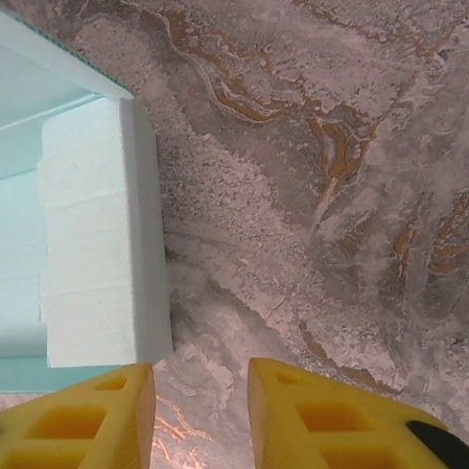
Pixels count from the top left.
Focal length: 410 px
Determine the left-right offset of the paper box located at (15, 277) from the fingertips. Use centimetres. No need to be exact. 10 centimetres left
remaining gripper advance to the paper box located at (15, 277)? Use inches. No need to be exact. 4 inches
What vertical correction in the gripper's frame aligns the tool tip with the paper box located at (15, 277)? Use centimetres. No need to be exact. 4 centimetres down
